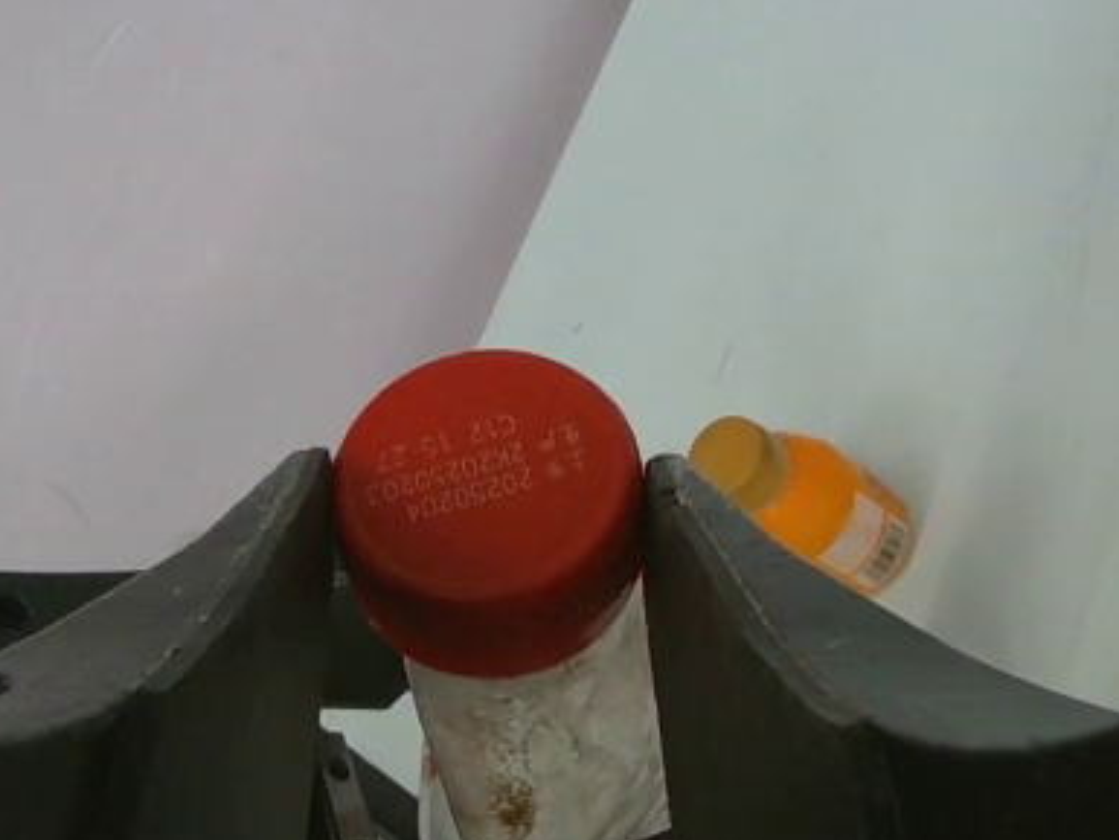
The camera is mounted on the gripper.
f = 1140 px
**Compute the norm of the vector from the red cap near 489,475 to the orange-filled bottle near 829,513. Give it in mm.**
394

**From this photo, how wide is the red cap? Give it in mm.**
36

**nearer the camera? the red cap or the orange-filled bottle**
red cap

